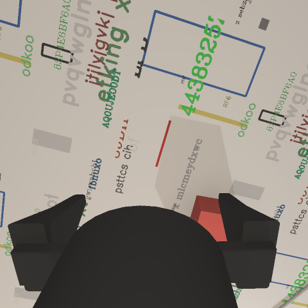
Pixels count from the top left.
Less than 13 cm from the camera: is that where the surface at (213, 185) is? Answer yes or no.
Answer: no
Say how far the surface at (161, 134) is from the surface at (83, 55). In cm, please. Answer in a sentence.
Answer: The estimated distance from the surface at (83, 55) to the surface at (161, 134) is 9.7 cm.
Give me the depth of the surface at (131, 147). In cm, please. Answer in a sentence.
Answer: From where the picture was taken, the surface at (131, 147) is about 25.3 cm away.
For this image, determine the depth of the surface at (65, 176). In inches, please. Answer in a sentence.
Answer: The camera is separated from the surface at (65, 176) by 10.5 in.
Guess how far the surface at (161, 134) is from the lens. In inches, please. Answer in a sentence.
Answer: Measured from the camera, the surface at (161, 134) is 9.8 in away.
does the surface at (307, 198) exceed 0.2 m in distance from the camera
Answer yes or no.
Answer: yes
